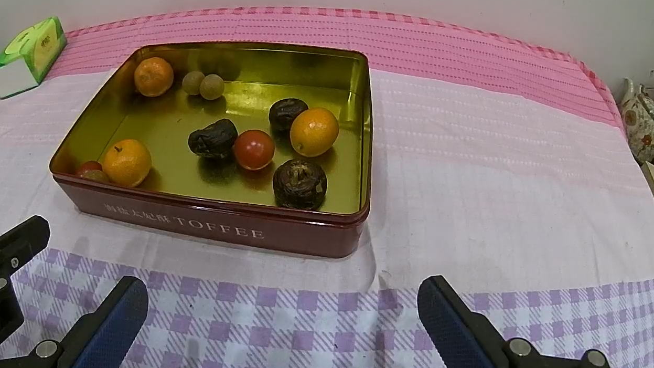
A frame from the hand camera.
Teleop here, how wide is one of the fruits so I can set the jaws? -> 3.1 cm.
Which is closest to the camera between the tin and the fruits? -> The tin.
